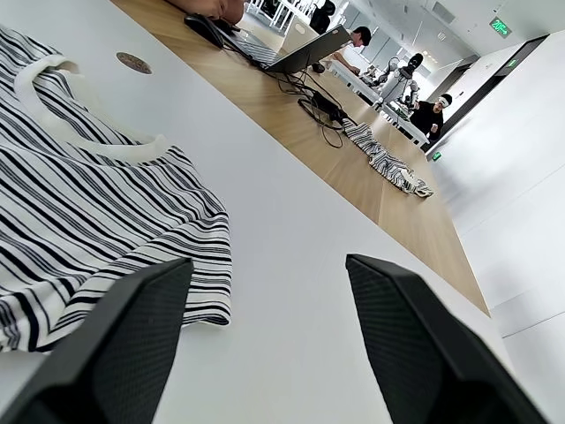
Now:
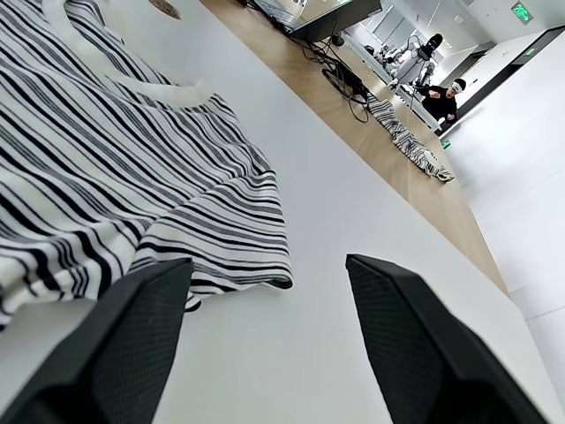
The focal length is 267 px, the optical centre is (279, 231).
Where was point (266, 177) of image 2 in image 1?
[217, 219]
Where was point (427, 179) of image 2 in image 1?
[405, 197]
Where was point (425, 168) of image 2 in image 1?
[402, 186]
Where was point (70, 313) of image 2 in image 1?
[14, 359]
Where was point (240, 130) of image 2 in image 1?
[196, 177]
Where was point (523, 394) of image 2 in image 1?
on the gripper
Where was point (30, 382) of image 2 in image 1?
on the gripper
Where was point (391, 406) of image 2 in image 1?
on the gripper
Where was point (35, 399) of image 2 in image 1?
on the gripper
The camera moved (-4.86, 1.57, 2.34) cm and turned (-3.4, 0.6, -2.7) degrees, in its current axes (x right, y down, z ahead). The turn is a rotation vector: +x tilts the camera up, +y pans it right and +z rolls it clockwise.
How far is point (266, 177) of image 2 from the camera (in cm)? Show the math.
In image 1: (217, 219)
Lens distortion: small
Without the rotation = (217, 219) rotated by (3.4, -0.6, 2.7) degrees = (215, 200)
Shift in x = 215 - 266 = -51 px
Pixels from centre = 215 - 279 = -64 px
Depth = (focal length * move right - pixels from centre * move ahead) / shift = (267 * (-4.86) - (-64) * 2.34) / (-51) = (-1297.62 - (-149.76)) / (-51) = -1147.86 / (-51) = 22.5 cm
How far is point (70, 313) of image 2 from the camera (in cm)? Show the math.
In image 1: (14, 359)
Lens distortion: too large to triangulate
Depth by eye: about 9.8 cm
